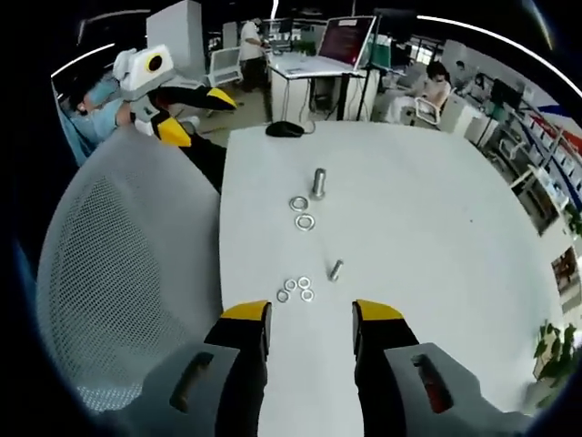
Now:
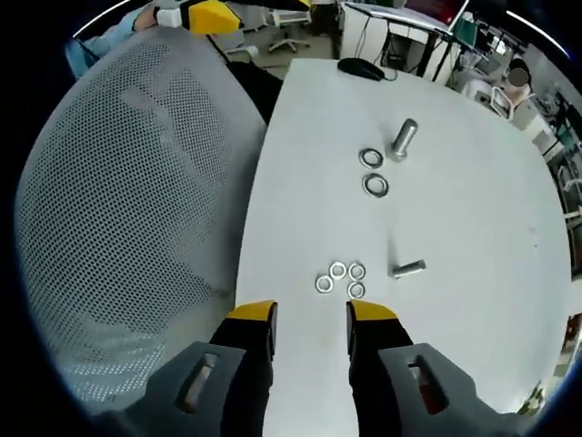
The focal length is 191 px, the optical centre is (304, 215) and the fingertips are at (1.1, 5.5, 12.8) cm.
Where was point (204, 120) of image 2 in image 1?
[173, 196]
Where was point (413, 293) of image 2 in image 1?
[352, 288]
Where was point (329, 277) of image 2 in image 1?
[286, 291]
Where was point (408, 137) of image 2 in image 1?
[321, 181]
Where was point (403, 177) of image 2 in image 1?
[325, 210]
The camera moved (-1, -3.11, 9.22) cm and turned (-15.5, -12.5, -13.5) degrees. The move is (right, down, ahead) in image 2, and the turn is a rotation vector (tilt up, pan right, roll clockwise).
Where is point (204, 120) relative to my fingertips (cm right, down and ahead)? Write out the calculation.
In image 1: (173, 196)
Lens distortion: too large to triangulate
Depth ≈ 18.6 cm
Right of the camera ≈ -12.1 cm
Down from the camera ≈ -11.4 cm
From the fingertips = (right, down, depth) - fingertips = (-12.1, -11.4, 18.6) - (1.1, 5.5, 12.8) = (-13.2, -16.9, 5.8) cm
Between the fingers? no
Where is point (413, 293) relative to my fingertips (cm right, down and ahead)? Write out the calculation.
In image 1: (352, 288)
Lens distortion: too large to triangulate
Depth ≈ 18.0 cm
Right of the camera ≈ 12.4 cm
Down from the camera ≈ 8.9 cm
From the fingertips = (right, down, depth) - fingertips = (12.4, 8.9, 18.0) - (1.1, 5.5, 12.8) = (11.3, 3.4, 5.2) cm
Between the fingers? no
